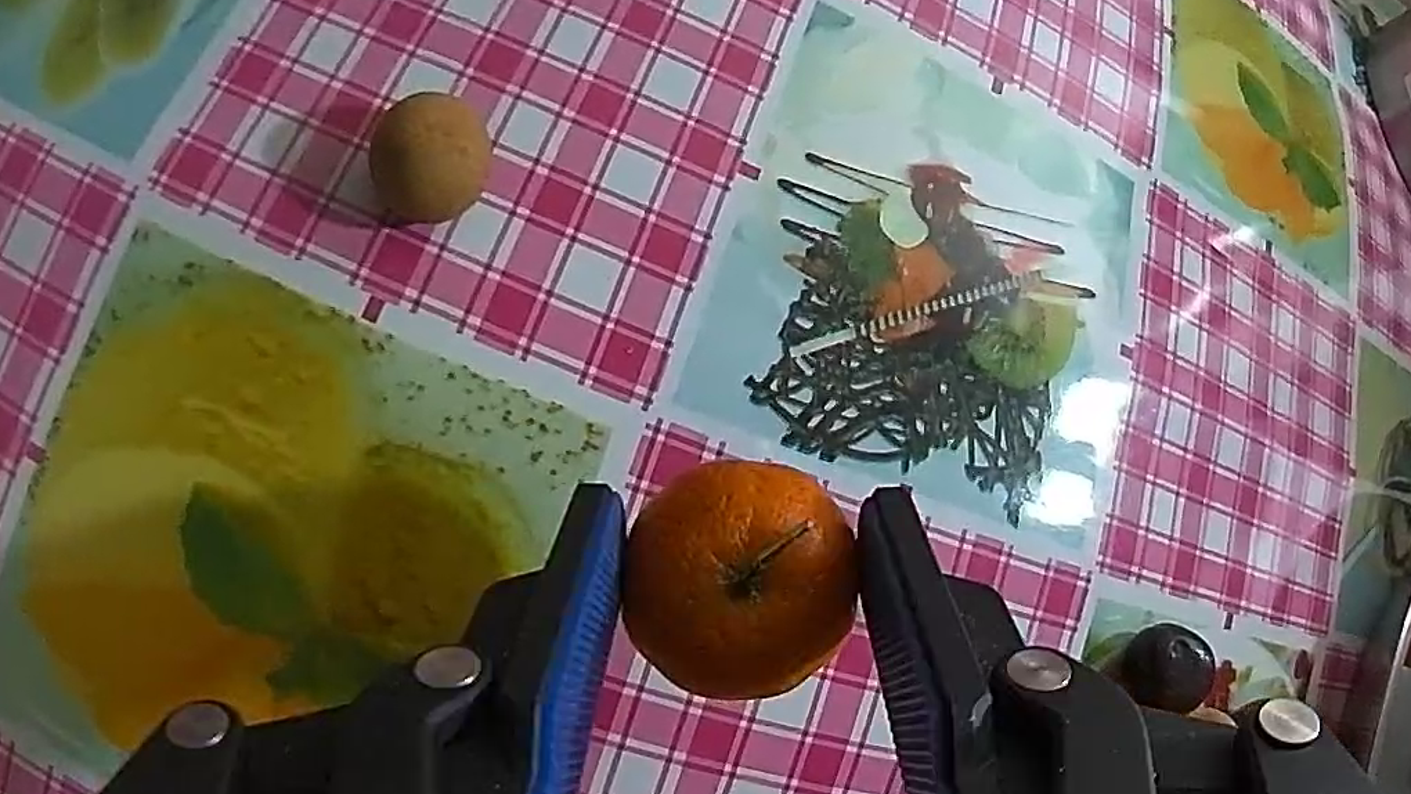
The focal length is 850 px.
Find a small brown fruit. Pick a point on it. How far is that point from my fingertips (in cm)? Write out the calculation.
Where the fingertips would meet: at (729, 505), depth ≈ 13.1 cm
Small brown fruit: at (428, 143), depth ≈ 15.4 cm
Ahead = object depth - fingertip depth = 15.4 - 13.1 = 2.3 cm
Right of the fingertips ≈ -5.8 cm
Down from the fingertips ≈ -6.2 cm
Total distance = √(ahead² + right² + down²) = √(2.3² + (-5.8)² + (-6.2)²) = 8.8 cm
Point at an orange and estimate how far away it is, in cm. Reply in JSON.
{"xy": [743, 555], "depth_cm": 11.0}
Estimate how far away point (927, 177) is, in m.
0.215
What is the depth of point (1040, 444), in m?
0.204
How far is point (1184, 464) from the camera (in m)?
0.218
